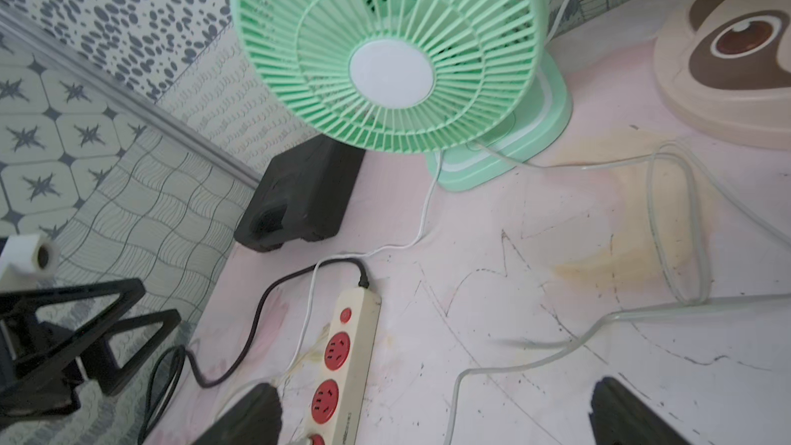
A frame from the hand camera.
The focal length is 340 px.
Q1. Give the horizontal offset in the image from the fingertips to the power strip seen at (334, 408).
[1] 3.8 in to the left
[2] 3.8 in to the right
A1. [1]

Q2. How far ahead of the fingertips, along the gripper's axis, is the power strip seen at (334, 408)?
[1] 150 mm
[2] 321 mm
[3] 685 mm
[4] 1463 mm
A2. [1]

